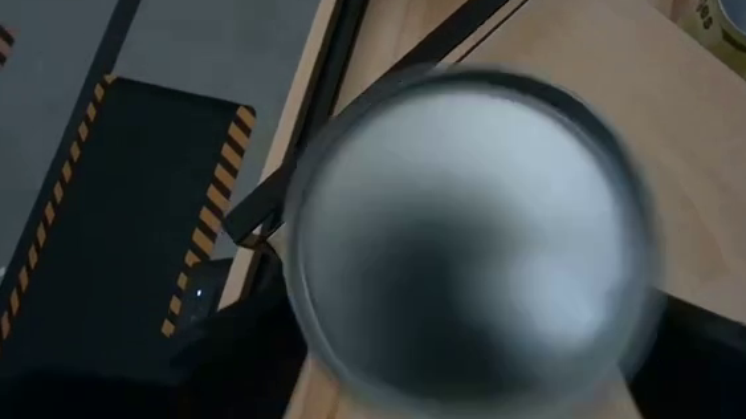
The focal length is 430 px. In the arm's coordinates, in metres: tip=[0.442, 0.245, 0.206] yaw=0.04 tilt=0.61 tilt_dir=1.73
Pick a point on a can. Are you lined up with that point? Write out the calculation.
Can: pixel (472, 243)
Spot straight below the gripper: (466, 295)
Gap right in the image ≈ 0.001 m
Gap up in the image ≈ 0.006 m
Image right, in the arm's axes = (cos(yaw), sin(yaw)) = (cos(0.04), sin(0.04)) = (0.999, 0.040)
Image up, in the arm's axes = (-sin(yaw), cos(yaw)) = (-0.040, 0.999)
Move = gap right × image right + gap up × image up = 0.001 × (0.999, 0.040) + 0.006 × (-0.040, 0.999) = (0.001, 0.006) m
Goal = tip + move = (0.442, 0.245) + (0.001, 0.006) = (0.443, 0.251) m
Distance to move = √(0.001² + 0.006²) = 0.006 m
Lined up (within 0.02 m)? 0.006 < 0.02, so yes
